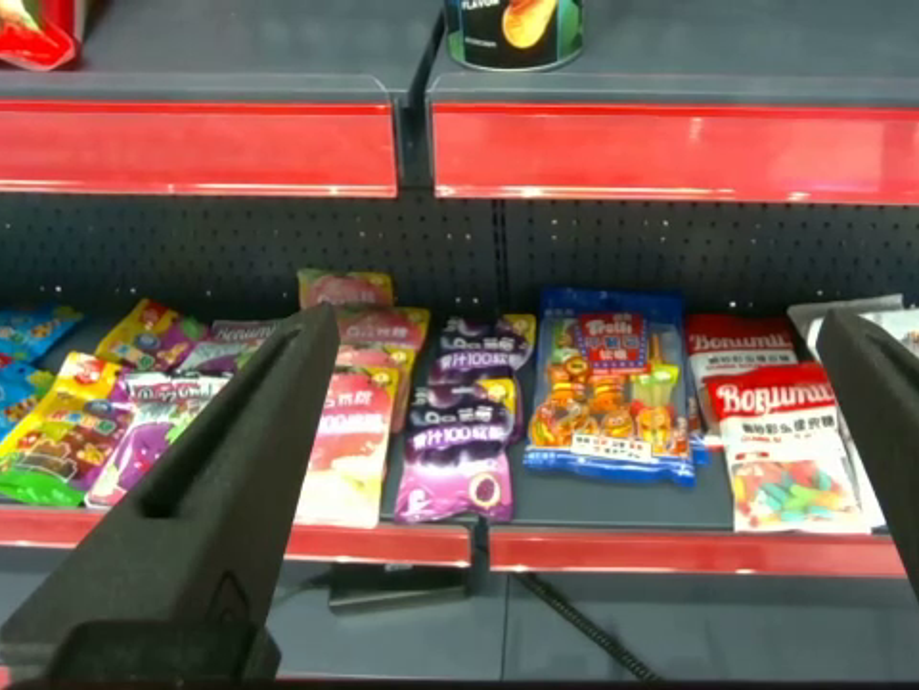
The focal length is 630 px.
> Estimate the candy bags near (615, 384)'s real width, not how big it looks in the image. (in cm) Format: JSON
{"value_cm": 15.9}
